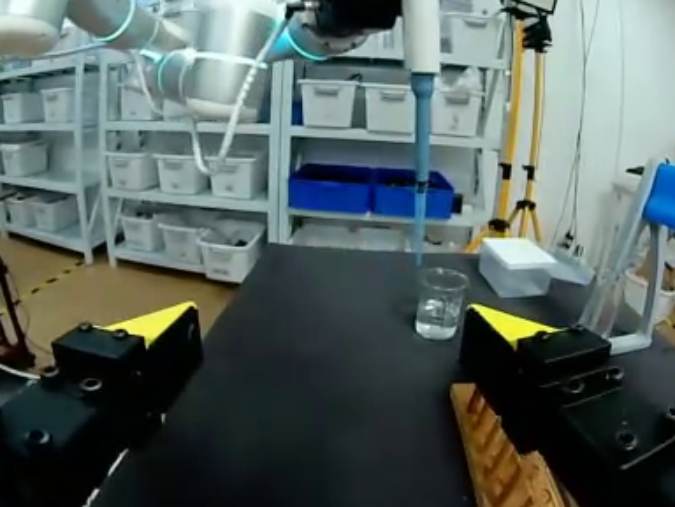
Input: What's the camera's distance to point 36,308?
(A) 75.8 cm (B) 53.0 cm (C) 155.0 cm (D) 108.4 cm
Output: C
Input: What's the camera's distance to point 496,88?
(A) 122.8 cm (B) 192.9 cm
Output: B
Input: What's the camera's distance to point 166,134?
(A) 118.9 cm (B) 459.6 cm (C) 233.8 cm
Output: C
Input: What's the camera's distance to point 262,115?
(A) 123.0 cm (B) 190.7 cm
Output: B
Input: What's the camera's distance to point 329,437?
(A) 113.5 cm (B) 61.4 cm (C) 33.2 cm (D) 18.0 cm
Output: C
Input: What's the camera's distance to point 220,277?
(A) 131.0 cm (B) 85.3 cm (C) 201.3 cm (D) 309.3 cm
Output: C
